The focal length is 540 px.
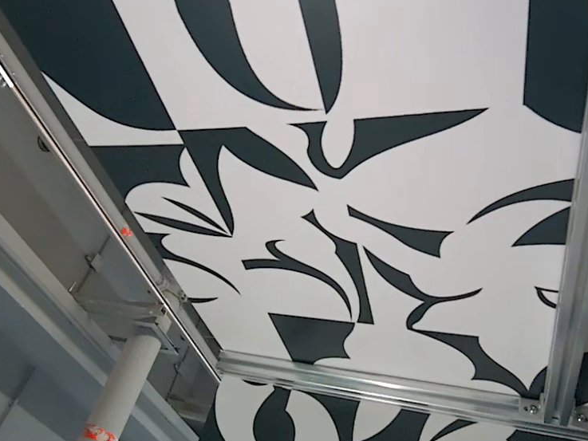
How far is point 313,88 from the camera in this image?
50.0cm

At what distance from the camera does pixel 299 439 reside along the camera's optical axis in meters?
0.848

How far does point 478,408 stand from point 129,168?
591 mm

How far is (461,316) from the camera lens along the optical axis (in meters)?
0.682

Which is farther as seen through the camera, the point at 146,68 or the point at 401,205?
the point at 401,205

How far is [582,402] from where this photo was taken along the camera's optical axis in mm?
737

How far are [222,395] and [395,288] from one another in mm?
426

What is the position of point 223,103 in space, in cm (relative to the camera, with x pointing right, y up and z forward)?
(-7.3, 10.7, 54.0)

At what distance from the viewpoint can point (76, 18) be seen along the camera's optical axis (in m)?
0.514

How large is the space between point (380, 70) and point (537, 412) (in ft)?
1.805

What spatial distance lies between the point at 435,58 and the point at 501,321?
0.353 m

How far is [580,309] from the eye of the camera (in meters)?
0.569

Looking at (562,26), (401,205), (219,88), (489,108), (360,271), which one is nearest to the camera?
(562,26)

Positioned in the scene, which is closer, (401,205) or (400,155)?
(400,155)

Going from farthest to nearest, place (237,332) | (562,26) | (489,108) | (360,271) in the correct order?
(237,332)
(360,271)
(489,108)
(562,26)

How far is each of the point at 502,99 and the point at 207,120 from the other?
28.2cm

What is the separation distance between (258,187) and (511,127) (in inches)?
10.71

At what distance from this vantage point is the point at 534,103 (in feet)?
1.487

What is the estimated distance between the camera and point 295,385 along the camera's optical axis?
913mm

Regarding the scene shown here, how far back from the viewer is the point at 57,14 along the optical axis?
1.691 feet

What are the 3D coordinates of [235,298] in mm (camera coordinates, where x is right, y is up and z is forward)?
(-93, -115, 811)

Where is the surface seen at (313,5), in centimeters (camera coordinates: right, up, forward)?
(1.4, 15.9, 44.2)
